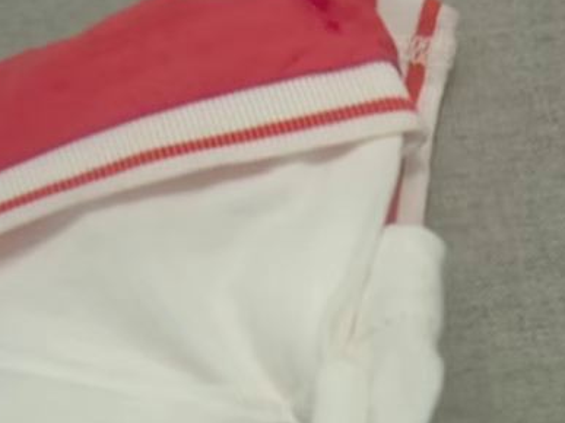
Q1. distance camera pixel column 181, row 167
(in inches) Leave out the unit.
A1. 5.4

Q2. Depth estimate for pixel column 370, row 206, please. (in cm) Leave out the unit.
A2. 12.3

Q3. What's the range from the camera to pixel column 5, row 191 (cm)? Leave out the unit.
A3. 14.1

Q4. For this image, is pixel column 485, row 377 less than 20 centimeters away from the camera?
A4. yes

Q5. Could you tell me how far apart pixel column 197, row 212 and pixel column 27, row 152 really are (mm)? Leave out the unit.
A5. 39

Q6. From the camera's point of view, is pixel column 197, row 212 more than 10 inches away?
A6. no

